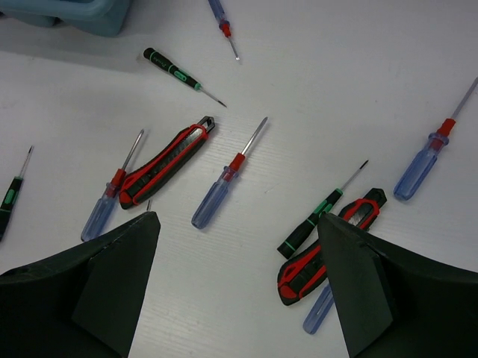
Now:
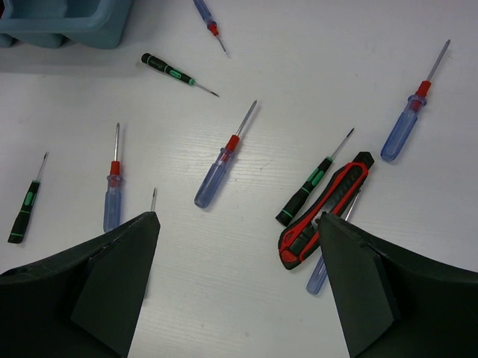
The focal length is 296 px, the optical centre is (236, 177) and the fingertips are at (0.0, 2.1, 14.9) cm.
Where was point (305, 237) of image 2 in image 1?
[306, 274]
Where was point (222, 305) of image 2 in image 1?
[212, 333]
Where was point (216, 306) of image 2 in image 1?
[207, 334]
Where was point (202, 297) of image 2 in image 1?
[193, 323]
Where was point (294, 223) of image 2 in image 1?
[296, 257]
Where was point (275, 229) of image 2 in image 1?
[275, 260]
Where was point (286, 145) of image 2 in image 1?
[294, 170]
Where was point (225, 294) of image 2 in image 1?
[216, 322]
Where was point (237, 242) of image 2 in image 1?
[233, 269]
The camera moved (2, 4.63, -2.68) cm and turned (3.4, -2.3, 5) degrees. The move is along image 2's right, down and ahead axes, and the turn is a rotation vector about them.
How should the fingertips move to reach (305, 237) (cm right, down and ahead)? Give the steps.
In image 1: (306, 274)
Lens distortion: small
Corrected for the turn = (306, 274) rotated by (-3.4, 2.3, -5) degrees = (330, 288)
Disparity in y = 288 - 237 = 51 px
Pixels from centre = 288 - 177 = 111 px
Depth = (focal length × move down - pixels from centre × move ahead) / disparity = (296 × 4.63 - 111 × (-2.68)) / 51 = (1370.48 - (-297.48)) / 51 = 1667.96 / 51 = 32.7 cm
Right of the camera = (x - centre x) × depth / focal length = (305 - 236) × 32.7 / 296 = 7.6 cm
Down from the camera = (y - centre y) × depth / focal length = (237 - 177) × 32.7 / 296 = 6.6 cm
From the fingertips = (right, down, depth) - fingertips = (7.6, 6.6, 32.7) - (0.0, 2.1, 14.9) = (7.6, 4.5, 17.8) cm
Would the fingertips close on that exact spot? no
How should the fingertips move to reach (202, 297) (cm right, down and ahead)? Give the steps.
In image 1: (193, 323)
Lens distortion: small
Corrected for the turn = (193, 323) rotated by (-3.4, 2.3, -5) degrees = (218, 348)
Disparity in y = 348 - 297 = 51 px
Pixels from centre = 348 - 177 = 171 px
Depth = (focal length × move down - pixels from centre × move ahead) / disparity = (296 × 4.63 - 171 × (-2.68)) / 51 = (1370.48 - (-458.28)) / 51 = 1828.76 / 51 = 35.9 cm
Right of the camera = (x - centre x) × depth / focal length = (202 - 236) × 35.9 / 296 = -4.1 cm
Down from the camera = (y - centre y) × depth / focal length = (297 - 177) × 35.9 / 296 = 14.6 cm
From the fingertips = (right, down, depth) - fingertips = (-4.1, 14.6, 35.9) - (0.0, 2.1, 14.9) = (-4.1, 12.5, 21.0) cm
Would the fingertips close on that exact spot? no
